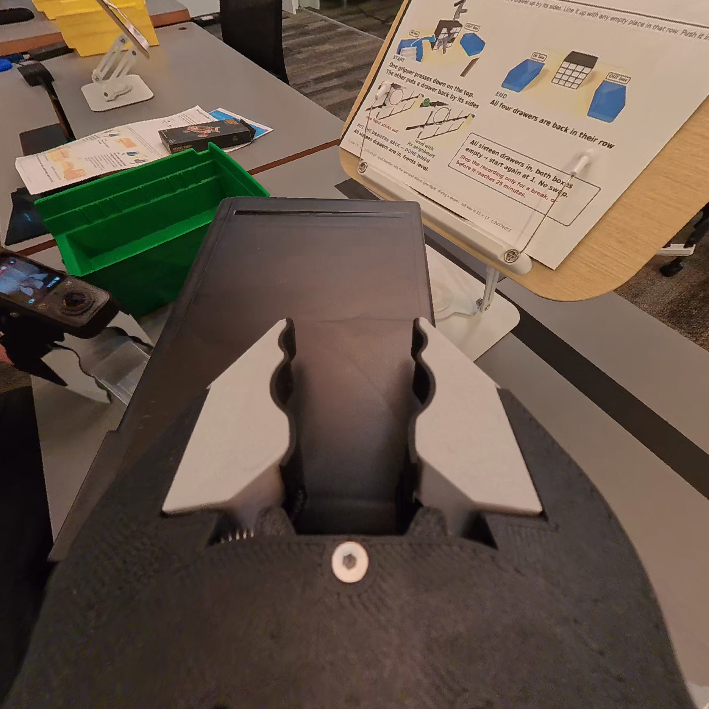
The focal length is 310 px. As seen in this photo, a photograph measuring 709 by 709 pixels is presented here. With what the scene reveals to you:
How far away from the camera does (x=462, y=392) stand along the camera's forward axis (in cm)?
9.1

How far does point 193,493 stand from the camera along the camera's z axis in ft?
0.208

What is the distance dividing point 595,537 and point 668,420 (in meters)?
0.445

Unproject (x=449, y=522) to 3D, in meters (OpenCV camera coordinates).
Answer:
(0.021, 0.037, 0.068)

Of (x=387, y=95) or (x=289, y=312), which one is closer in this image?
(x=289, y=312)

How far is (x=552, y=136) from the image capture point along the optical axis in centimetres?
25.3

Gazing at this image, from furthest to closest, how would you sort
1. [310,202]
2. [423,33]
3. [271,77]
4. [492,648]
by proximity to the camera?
[271,77] > [423,33] > [310,202] > [492,648]

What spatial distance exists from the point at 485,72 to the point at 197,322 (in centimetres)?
33.6

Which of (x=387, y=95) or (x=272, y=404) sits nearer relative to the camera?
(x=272, y=404)

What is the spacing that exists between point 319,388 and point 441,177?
0.870ft

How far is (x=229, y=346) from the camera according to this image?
6.55 inches

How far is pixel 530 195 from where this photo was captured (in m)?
0.262

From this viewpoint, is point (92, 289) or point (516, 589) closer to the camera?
point (516, 589)

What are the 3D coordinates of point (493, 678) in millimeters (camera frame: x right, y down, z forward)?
(17, 41, 39)

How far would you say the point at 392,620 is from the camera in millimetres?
44

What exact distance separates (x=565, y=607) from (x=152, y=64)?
156.5cm

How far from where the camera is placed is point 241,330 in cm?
17.2

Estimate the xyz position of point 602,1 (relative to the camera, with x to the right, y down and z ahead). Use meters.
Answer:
(0.188, -0.270, 0.232)

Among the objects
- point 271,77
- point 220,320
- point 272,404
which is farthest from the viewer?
point 271,77

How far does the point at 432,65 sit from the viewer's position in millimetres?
305

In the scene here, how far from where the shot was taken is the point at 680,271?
1.392m

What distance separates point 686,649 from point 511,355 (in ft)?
0.973

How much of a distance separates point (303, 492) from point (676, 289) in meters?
1.898
